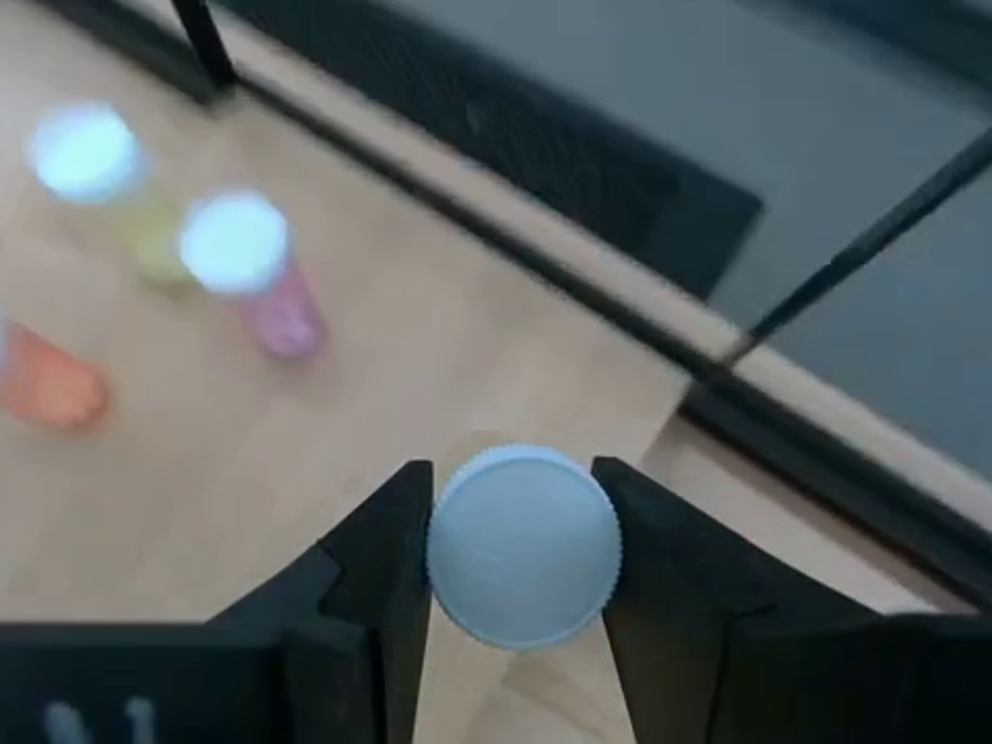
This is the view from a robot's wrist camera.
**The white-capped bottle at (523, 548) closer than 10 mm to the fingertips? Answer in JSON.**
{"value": false}

